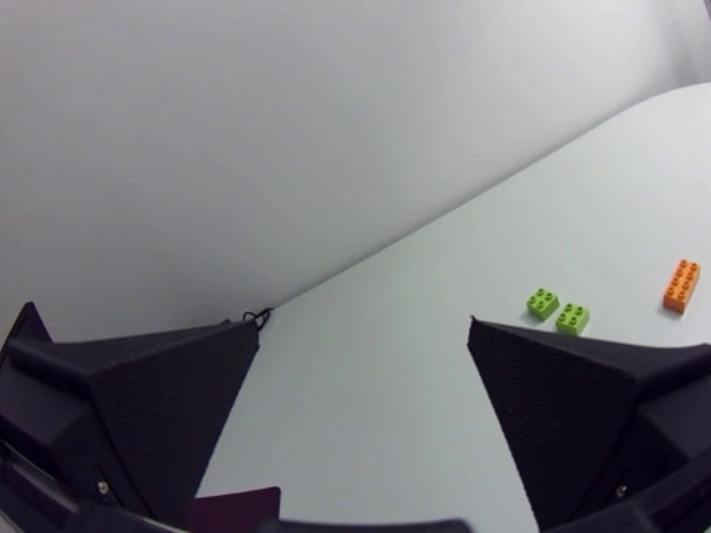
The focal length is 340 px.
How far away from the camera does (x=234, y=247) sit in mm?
810

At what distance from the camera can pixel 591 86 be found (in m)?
0.612

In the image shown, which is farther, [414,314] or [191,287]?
[191,287]

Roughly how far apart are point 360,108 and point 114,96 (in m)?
0.620

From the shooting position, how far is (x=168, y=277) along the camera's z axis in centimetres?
84.8

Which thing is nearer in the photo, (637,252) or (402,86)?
(637,252)

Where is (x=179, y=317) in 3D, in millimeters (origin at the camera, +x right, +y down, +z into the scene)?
(-530, 162, 915)

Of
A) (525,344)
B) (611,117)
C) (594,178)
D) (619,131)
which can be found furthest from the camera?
(611,117)

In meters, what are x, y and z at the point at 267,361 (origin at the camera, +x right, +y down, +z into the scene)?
(-0.188, 0.206, 0.684)

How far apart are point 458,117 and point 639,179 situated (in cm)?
41.1

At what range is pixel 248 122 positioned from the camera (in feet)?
2.166

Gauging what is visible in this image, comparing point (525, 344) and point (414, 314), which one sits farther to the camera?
point (414, 314)

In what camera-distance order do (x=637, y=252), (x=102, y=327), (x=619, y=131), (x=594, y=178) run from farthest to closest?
(x=102, y=327)
(x=619, y=131)
(x=594, y=178)
(x=637, y=252)

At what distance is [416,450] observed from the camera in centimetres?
33.9

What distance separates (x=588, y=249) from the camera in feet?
1.334

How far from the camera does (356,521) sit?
29.5 cm

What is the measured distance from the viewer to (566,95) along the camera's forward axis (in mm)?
629

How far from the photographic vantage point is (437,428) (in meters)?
0.349

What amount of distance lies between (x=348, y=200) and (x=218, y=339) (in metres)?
0.697

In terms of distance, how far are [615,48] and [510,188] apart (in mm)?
549

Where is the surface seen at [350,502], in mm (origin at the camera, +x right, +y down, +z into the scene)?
(-7, 275, 321)

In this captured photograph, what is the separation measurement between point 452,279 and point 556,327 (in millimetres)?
228

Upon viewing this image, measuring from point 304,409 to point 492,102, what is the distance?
72.6cm
